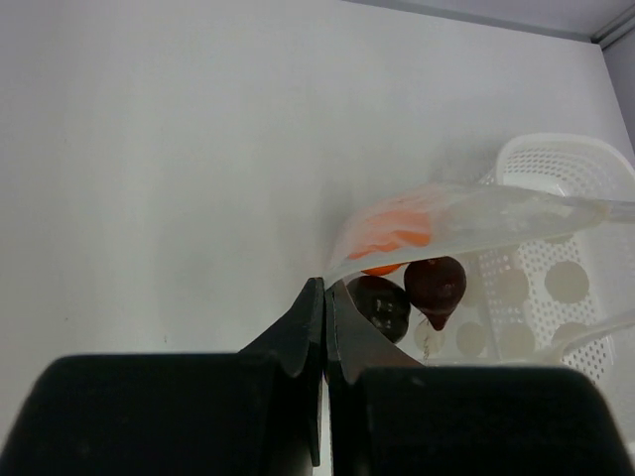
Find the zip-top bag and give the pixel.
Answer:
(466,213)

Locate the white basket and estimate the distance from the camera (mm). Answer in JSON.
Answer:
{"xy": [557, 159], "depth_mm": 512}

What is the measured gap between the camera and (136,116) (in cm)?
40.6

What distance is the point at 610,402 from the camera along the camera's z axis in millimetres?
486

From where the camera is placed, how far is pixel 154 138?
40.6 cm

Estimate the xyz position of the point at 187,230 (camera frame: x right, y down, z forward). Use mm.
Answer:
(-138, -8, 393)

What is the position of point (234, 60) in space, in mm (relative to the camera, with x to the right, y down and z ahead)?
(-105, -212, 459)

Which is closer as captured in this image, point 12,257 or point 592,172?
point 12,257

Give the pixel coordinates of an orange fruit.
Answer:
[393, 238]

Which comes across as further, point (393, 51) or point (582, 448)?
point (393, 51)

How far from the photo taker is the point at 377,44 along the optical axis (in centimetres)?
53.4

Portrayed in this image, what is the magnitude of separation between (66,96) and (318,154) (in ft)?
0.882

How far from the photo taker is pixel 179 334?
36.7cm

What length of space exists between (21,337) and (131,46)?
0.316m

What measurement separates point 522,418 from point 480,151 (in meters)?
0.569

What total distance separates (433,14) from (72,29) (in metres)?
0.485

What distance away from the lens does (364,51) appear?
1.719 ft

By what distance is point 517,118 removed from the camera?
22.95 inches

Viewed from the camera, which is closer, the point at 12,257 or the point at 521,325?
the point at 12,257

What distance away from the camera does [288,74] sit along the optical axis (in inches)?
18.77
